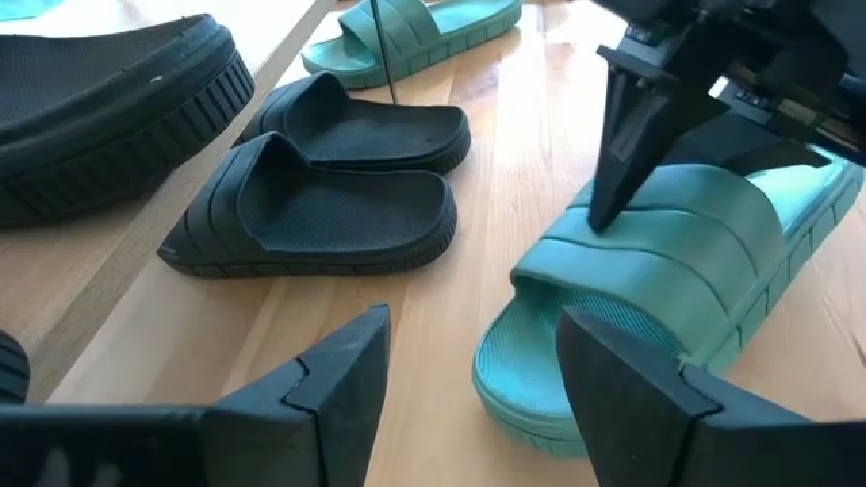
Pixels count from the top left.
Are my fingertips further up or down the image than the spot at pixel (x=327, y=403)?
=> up
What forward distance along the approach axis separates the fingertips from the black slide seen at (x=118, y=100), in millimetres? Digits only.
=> 19
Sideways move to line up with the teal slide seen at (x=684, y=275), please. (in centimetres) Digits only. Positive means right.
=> +8.6
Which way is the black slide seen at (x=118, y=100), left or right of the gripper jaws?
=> left
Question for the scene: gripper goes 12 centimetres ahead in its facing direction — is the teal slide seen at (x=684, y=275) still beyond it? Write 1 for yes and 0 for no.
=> 0
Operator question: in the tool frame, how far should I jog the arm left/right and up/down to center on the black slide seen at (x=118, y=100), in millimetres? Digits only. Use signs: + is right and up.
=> (-91, +53)
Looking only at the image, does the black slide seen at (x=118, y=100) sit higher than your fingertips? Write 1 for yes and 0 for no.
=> 1
